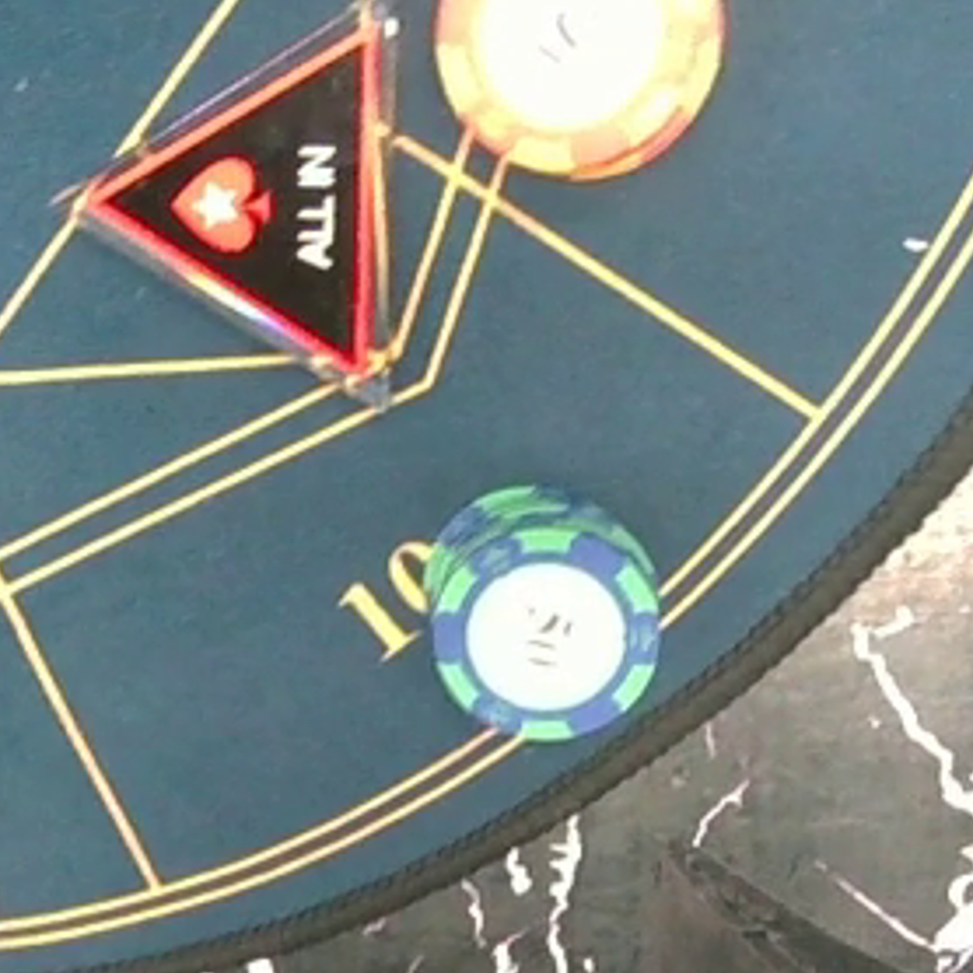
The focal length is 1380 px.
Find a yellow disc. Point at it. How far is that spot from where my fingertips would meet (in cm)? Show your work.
Where the fingertips would meet: pixel (306, 875), depth ≈ 14.9 cm
Yellow disc: pixel (579, 22), depth ≈ 20.8 cm
Forward = object depth - fingertip depth = 20.8 - 14.9 = 5.9 cm
Right of the fingertips ≈ 4.1 cm
Down from the fingertips ≈ -12.2 cm
Straight-line distance = √(forward² + right² + down²) = √(5.9² + 4.1² + (-12.2)²) = 14.2 cm
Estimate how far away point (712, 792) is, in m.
0.280
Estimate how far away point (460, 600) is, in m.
0.244
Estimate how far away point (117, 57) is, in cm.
24.0
